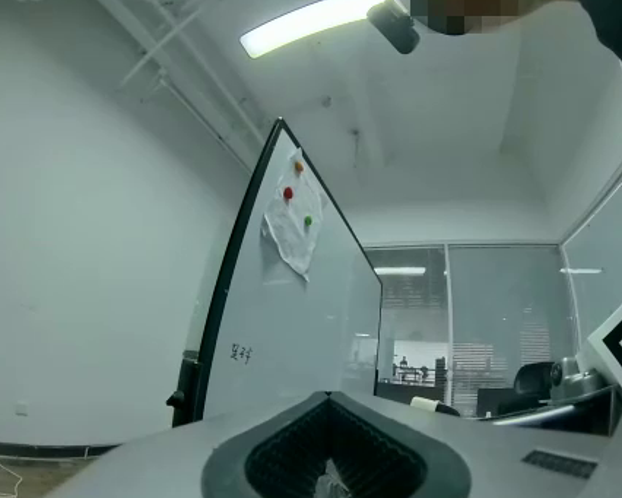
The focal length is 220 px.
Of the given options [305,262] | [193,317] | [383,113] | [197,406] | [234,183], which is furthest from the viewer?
[234,183]

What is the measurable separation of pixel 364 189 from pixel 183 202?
2001mm

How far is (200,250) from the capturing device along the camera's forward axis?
2065 millimetres

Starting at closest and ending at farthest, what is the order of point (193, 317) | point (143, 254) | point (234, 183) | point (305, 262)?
point (305, 262) < point (143, 254) < point (193, 317) < point (234, 183)

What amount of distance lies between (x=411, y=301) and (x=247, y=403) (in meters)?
1.823

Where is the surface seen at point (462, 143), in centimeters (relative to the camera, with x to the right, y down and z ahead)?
(173.9, -131.2, 220.2)

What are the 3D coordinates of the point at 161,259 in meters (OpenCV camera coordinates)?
(-1.273, 0.052, 1.708)

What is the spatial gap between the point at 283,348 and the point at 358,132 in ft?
8.634

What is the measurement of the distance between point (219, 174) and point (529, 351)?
3475 millimetres

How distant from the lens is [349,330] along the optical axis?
2.460ft

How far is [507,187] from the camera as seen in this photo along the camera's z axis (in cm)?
195.5

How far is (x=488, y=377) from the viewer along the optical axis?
4.068ft

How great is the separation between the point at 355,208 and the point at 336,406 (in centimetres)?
259.2

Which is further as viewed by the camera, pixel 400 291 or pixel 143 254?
pixel 400 291

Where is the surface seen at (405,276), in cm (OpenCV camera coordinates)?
(88.2, 24.6, 193.4)

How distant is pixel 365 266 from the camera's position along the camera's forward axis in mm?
1022

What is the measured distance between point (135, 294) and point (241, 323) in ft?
5.631

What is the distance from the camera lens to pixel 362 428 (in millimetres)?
65

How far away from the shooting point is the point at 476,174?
86.09 inches

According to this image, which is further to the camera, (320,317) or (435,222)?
(435,222)

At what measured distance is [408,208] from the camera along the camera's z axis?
7.510 feet

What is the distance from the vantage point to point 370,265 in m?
1.114
